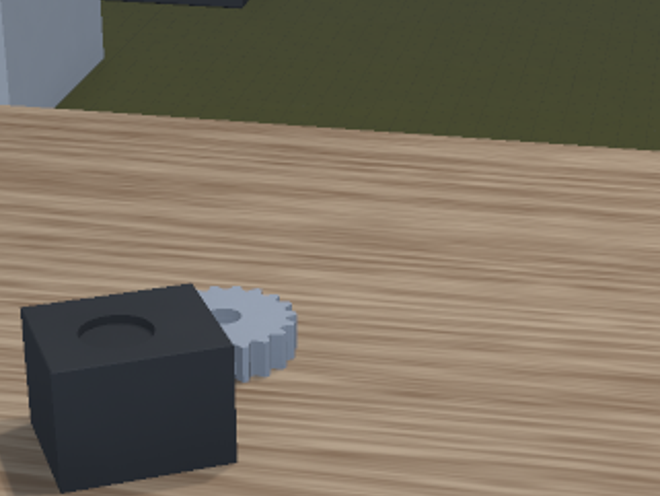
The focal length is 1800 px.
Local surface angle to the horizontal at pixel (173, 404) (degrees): 90
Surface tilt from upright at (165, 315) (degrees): 90
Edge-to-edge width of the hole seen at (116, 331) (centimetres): 2.6
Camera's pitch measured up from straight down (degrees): 66
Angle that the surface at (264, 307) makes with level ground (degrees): 0
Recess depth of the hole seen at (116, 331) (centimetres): 0.3
